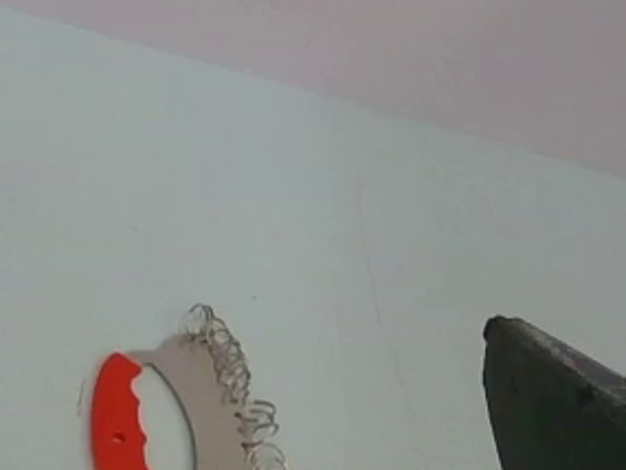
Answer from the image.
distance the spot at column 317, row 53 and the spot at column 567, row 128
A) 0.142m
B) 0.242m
B)

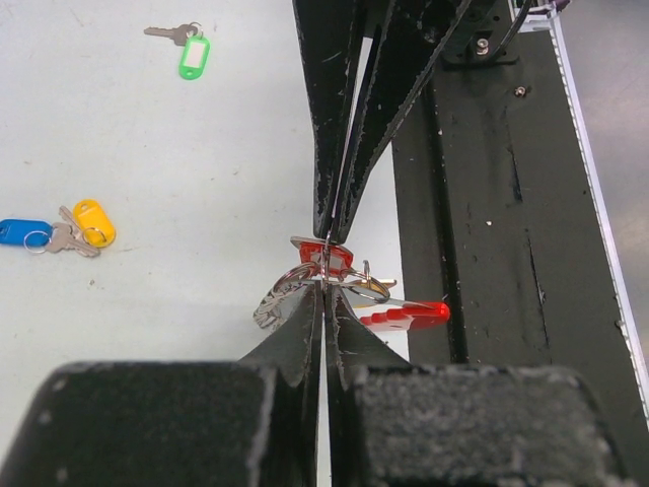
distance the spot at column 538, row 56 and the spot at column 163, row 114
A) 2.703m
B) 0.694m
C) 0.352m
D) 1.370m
C)

